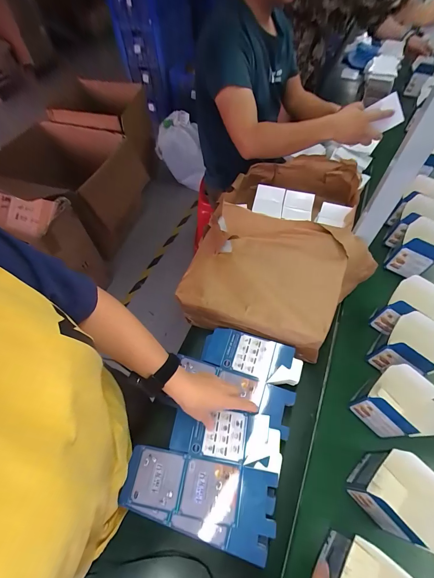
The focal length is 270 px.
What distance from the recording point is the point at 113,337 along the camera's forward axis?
39.8 centimetres

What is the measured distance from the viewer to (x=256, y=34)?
74.3 centimetres

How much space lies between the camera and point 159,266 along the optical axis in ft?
5.192

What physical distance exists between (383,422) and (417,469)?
0.270 feet

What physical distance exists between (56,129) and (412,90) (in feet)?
5.436

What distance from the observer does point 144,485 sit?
0.435 metres

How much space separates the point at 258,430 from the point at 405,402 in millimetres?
282

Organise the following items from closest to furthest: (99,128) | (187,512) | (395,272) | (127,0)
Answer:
(187,512) → (395,272) → (99,128) → (127,0)

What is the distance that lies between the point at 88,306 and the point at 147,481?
29.9 cm

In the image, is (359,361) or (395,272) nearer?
(359,361)

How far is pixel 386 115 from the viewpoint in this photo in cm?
69.7

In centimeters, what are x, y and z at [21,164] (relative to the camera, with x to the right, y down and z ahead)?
(-103.5, -65.7, 144.9)

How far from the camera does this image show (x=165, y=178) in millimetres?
1720

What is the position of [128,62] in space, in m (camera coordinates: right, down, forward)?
(-0.623, -1.596, 1.935)

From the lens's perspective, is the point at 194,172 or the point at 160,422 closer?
the point at 160,422

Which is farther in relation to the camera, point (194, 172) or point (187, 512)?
point (194, 172)

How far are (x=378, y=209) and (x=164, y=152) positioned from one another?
1549 mm

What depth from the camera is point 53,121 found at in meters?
1.441

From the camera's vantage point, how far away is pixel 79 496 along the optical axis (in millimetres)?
224

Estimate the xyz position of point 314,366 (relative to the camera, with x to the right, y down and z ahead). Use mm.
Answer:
(206, 165, 581)

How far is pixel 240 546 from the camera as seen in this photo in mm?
390

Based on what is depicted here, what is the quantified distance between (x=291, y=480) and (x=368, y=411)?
18.8 centimetres

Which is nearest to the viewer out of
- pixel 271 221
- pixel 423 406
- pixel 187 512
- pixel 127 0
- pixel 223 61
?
pixel 187 512
